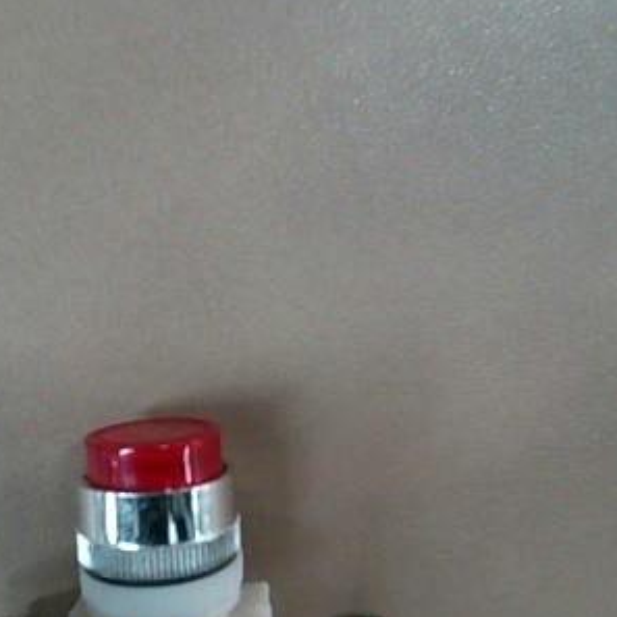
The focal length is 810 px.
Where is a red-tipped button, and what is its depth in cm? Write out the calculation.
Location: (150, 453)
Edge pixels: (86, 454), (221, 454)
Size in the image = 221 - 86 = 135 px
True size ≈ 2.2 cm
Depth = focal length × true size / size in the image = 810 × 2.2 / 135 = 13.2 cm
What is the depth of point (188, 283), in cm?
14.4
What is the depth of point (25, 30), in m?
0.138
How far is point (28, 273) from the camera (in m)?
0.144
